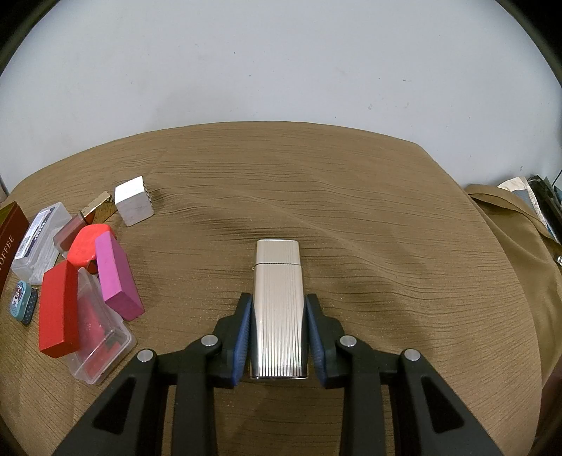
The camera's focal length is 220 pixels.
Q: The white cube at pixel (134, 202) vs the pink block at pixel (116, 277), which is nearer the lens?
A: Of the white cube at pixel (134, 202) and the pink block at pixel (116, 277), nearest the camera position is the pink block.
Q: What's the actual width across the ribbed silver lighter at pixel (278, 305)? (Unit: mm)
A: The width of the ribbed silver lighter at pixel (278, 305) is 26 millimeters.
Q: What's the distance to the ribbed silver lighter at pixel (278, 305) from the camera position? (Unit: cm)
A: The distance between the lens and the ribbed silver lighter at pixel (278, 305) is 10.8 centimeters.
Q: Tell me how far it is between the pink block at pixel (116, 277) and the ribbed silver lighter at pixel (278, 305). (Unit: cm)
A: The ribbed silver lighter at pixel (278, 305) lies at a distance from the pink block at pixel (116, 277) of about 10.1 centimeters.
